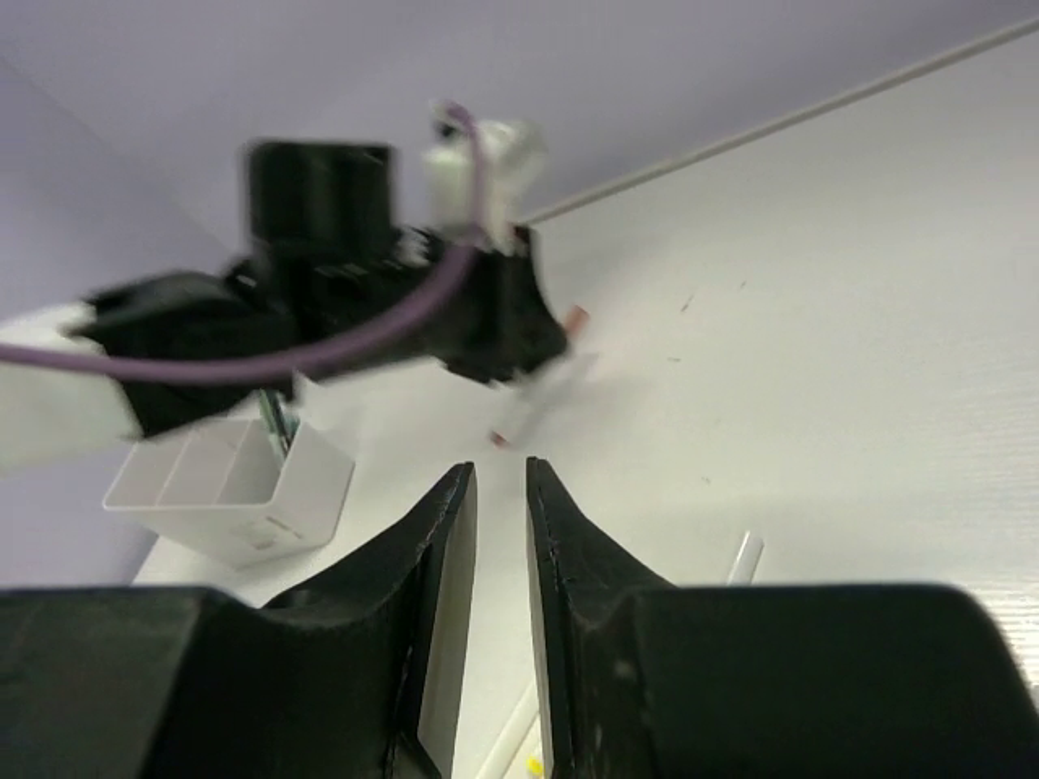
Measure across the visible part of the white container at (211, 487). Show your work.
Physical span ≈ 12.6 cm
Edge pixels: (204, 552), (259, 422)
Span in the image = √((259 - 204)² + (552 - 422)²) = 141 px
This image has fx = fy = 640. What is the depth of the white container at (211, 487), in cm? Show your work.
Depth = focal length · physical span / span in the image = 640 · 12.6 / 141 = 57.2 cm
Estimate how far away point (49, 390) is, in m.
0.254
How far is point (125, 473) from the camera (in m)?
0.560
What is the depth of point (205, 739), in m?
0.032
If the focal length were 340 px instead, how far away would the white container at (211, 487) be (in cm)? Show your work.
Depth = focal length · physical span / span in the image = 340 · 12.6 / 141 = 30.4 cm
